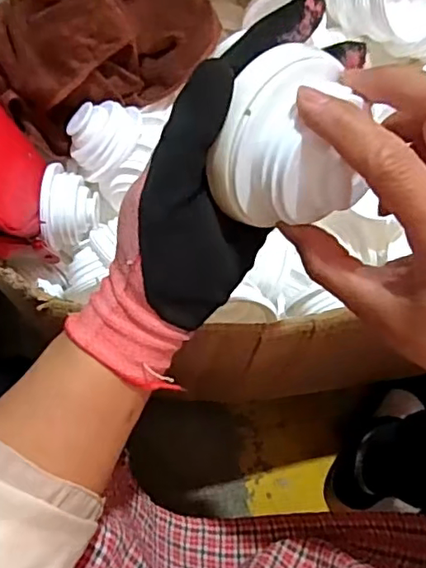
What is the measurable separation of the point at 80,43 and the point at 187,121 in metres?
0.292

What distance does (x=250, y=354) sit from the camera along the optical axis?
0.466 m

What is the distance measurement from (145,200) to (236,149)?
45 mm

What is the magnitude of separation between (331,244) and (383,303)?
0.037 m

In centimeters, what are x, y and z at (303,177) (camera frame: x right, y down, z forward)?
(3.7, -4.4, 25.5)

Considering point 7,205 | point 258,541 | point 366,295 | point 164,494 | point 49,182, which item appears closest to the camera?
point 366,295

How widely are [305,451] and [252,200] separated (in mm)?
606

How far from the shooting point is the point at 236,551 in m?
0.540

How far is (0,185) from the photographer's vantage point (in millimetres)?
429

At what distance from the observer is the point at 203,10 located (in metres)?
0.530

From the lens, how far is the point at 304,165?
0.252 meters

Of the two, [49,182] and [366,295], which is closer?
[366,295]

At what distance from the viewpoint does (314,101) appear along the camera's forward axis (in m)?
0.239

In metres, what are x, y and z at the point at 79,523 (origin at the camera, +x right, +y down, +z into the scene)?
(-0.072, 0.130, 0.300)

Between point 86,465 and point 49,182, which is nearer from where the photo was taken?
point 86,465

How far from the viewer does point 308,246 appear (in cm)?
27.6

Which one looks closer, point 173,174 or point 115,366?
point 173,174

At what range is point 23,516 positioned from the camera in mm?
276

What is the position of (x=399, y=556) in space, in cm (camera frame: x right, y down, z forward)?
(14.4, 21.2, 45.0)

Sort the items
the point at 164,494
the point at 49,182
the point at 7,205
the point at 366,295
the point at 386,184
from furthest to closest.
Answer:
the point at 164,494 → the point at 49,182 → the point at 7,205 → the point at 366,295 → the point at 386,184

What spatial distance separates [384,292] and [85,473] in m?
0.175

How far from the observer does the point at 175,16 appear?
519 millimetres

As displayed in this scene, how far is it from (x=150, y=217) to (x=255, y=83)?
0.070m
